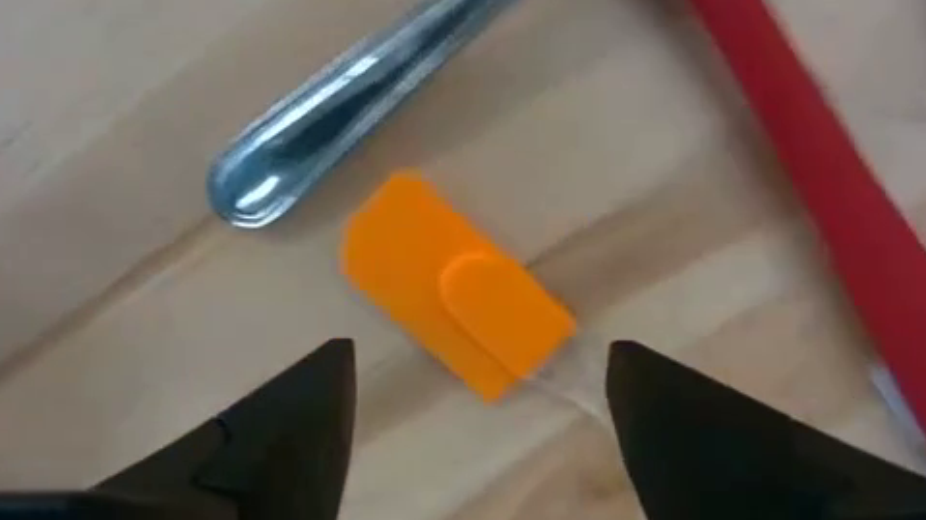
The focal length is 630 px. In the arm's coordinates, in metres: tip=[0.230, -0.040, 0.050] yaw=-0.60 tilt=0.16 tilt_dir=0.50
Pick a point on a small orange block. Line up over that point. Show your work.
Small orange block: pixel (451, 298)
Going straight down, the gripper lands at: (455, 297)
Offset right in the picture ≈ -0.001 m
Offset up in the picture ≈ -0.001 m
Picture right, in the arm's axes = (cos(yaw), sin(yaw)) = (cos(-0.60), sin(-0.60)) = (0.825, -0.565)
Picture up, in the arm's axes = (-sin(yaw), cos(yaw)) = (0.565, 0.825)
Move = offset right · picture right + offset up · picture up = -0.001 · (0.825, -0.565) + (-0.001) · (0.565, 0.825) = (-0.001, 0.000) m
Target = tip + move = (0.230, -0.040) + (-0.001, 0.000) = (0.229, -0.040) m
Distance to move = √((-0.001)² + 0.000²) = 0.001 m
Already lined up (within 0.02 m)? 0.001 < 0.02, so yes
